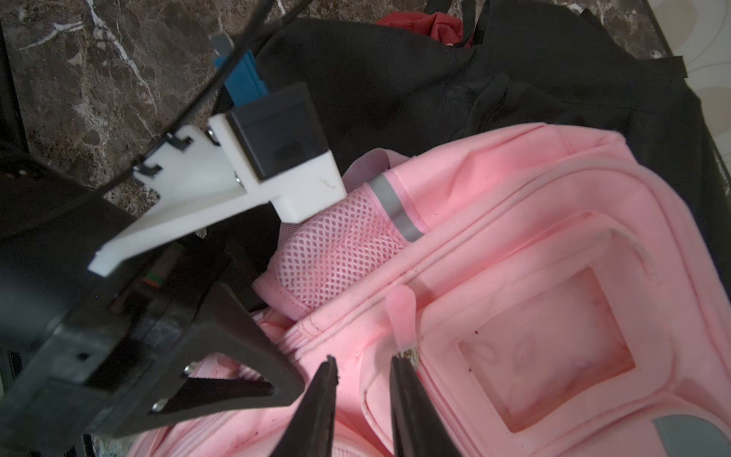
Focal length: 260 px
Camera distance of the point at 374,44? 0.183 m
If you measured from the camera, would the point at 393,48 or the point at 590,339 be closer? the point at 590,339
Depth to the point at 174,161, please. 0.097 m
